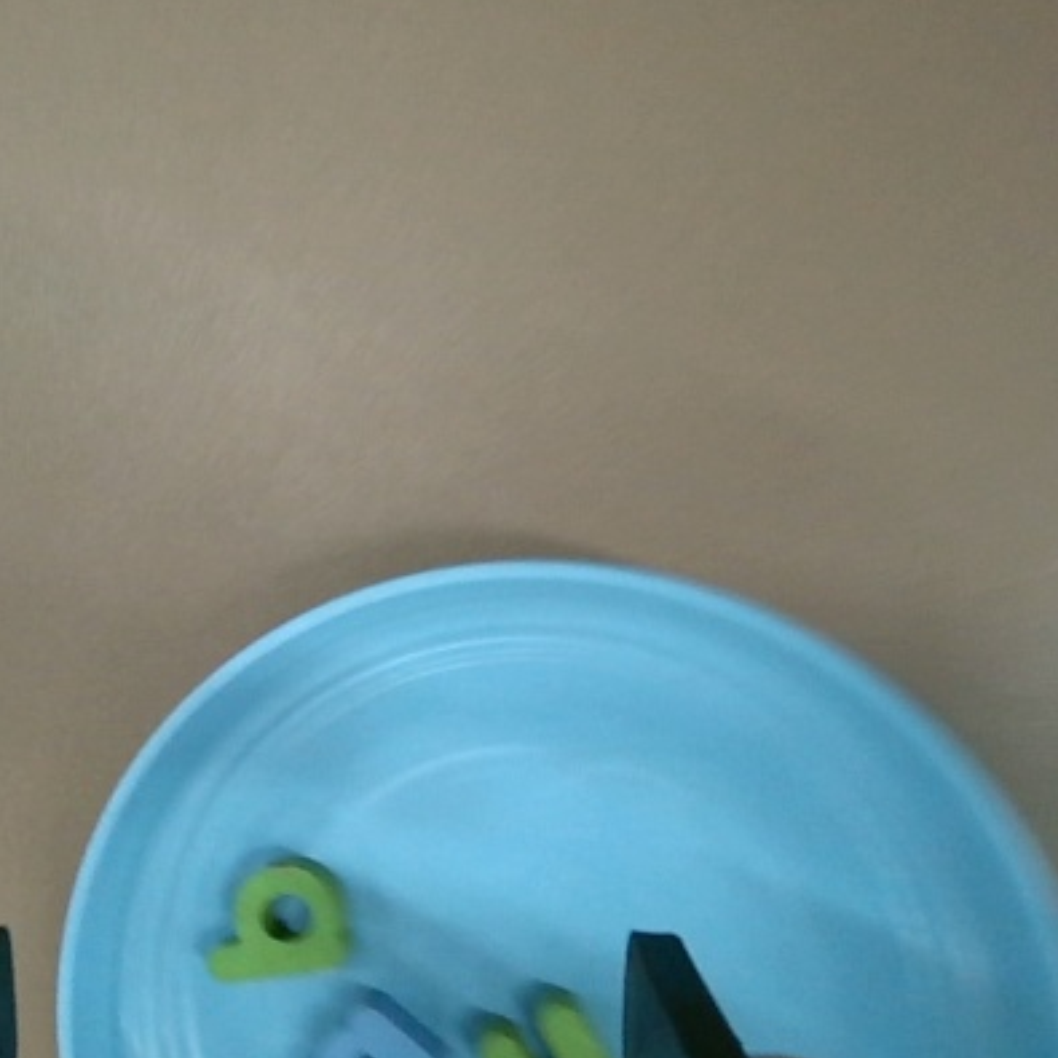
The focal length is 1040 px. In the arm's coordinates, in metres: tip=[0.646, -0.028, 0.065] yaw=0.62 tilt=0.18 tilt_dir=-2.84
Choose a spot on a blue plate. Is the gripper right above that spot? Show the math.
Blue plate: at (539, 762)
Spot straight below the gripper: (386, 871)
Error right in the image ≈ 0.034 m
Error up in the image ≈ 0.025 m
Image right, in the arm's axes = (cos(yaw), sin(yaw)) = (cos(0.62), sin(0.62)) = (0.814, 0.581)
Image up, in the arm's axes = (-sin(yaw), cos(yaw)) = (-0.581, 0.814)
Move = error right × image right + error up × image up = 0.034 × (0.814, 0.581) + 0.025 × (-0.581, 0.814) = (0.013, 0.040) m
Goal = tip + move = (0.646, -0.028) + (0.013, 0.040) = (0.659, 0.012) m
Distance to move = √(0.013² + 0.040²) = 0.042 m
Lined up (within 0.02 m)? 0.042 ≥ 0.02, so no
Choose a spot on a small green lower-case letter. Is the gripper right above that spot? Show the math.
Small green lower-case letter: at (287, 909)
Spot straight below the gripper: (386, 871)
Error right in the image ≈ -0.023 m
Error up in the image ≈ -0.010 m
Image right, in the arm's axes = (cos(yaw), sin(yaw)) = (cos(0.62), sin(0.62)) = (0.814, 0.581)
Image up, in the arm's axes = (-sin(yaw), cos(yaw)) = (-0.581, 0.814)
Move = error right × image right + error up × image up = -0.023 × (0.814, 0.581) + (-0.010) × (-0.581, 0.814) = (-0.013, -0.022) m
Goal = tip + move = (0.646, -0.028) + (-0.013, -0.022) = (0.633, -0.050) m
Distance to move = √((-0.013)² + (-0.022)²) = 0.026 m
Lined up (within 0.02 m)? 0.026 ≥ 0.02, so no
